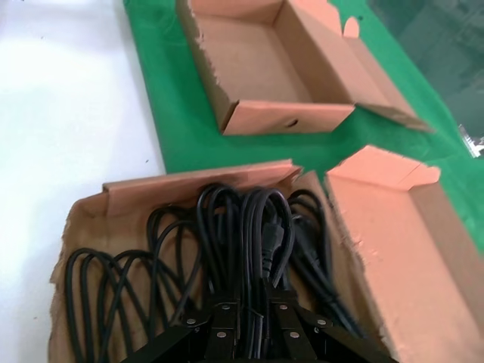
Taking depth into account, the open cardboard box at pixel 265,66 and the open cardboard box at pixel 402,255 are 31.2 cm apart.
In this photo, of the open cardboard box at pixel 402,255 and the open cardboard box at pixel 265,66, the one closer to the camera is the open cardboard box at pixel 402,255.
